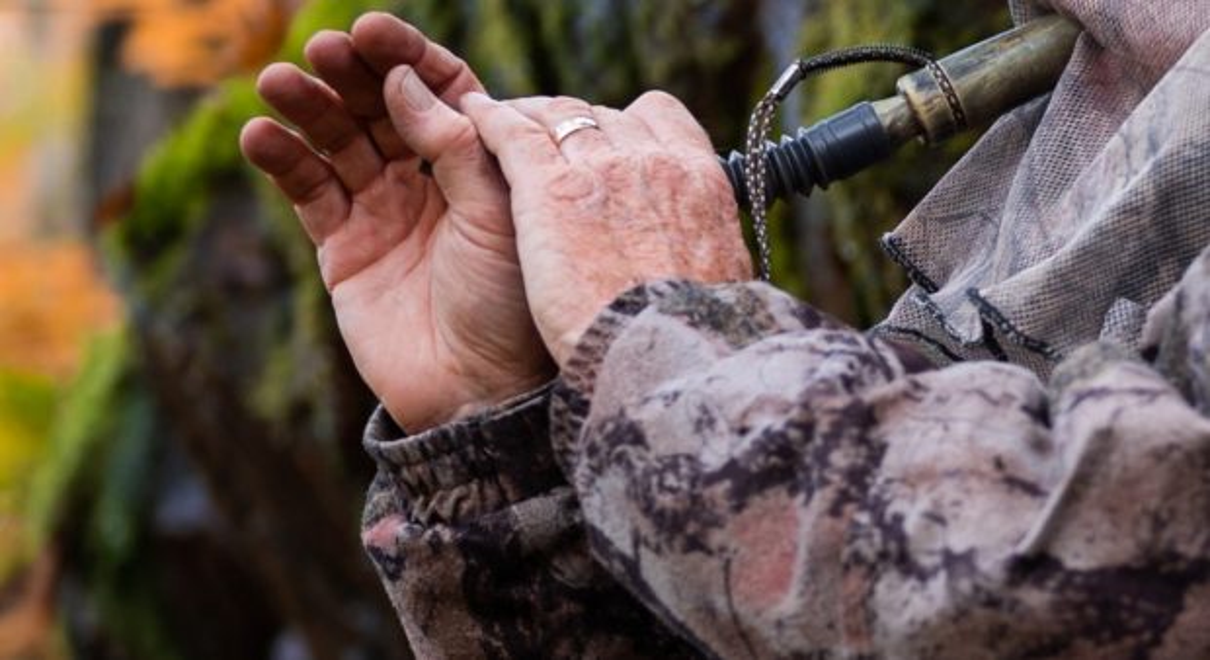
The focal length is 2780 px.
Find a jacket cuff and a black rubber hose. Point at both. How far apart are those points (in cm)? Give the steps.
Jacket cuff: at (467, 461), depth ~ 121.2 cm
Black rubber hose: at (816, 155), depth ~ 126.3 cm
Difference in the image plane ~ 20.8 cm
Depth difference = 126.3 - 121.2 = 5.1 cm
Distance = sqrt(difference in the image plane**2 + depth difference**2) = sqrt(20.8**2 + 5.1**2) = 21.4 cm
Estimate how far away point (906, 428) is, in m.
1.074
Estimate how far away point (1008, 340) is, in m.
1.235
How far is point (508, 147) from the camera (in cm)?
124.6
